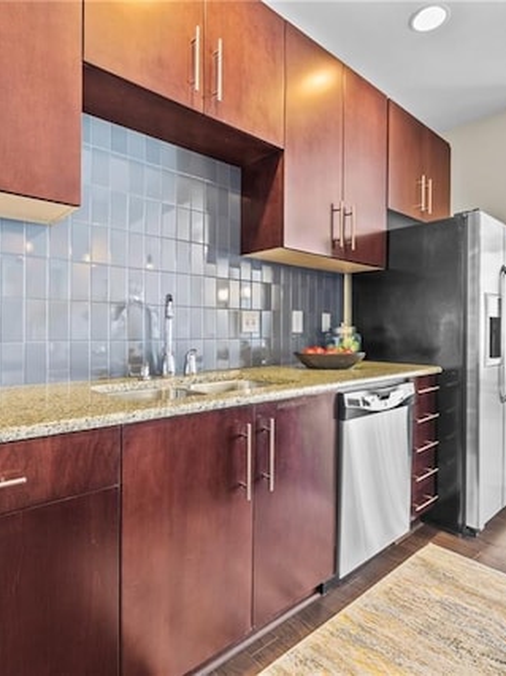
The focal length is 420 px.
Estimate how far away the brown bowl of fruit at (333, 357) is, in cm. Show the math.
Edge pixels: (295, 355), (363, 358)
Actual size: about 34.6 cm
Size in the image = sqrt((363 - 295)^2 + (358 - 355)^2) = 68 px
Depth = focal length * actual size / size in the image = 420 * 34.6 / 68 = 213.7 cm
